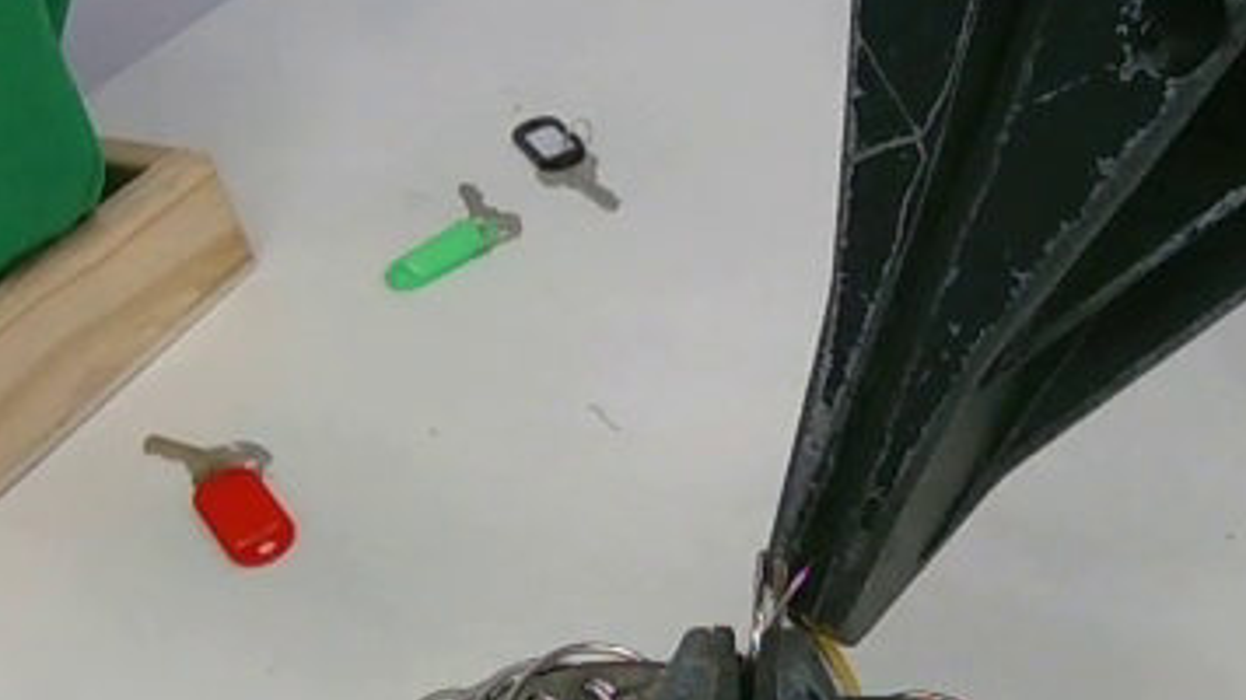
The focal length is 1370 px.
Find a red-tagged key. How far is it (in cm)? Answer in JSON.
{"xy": [232, 498], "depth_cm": 43.5}
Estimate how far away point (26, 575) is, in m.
0.427
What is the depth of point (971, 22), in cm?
12.2
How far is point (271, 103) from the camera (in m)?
0.653
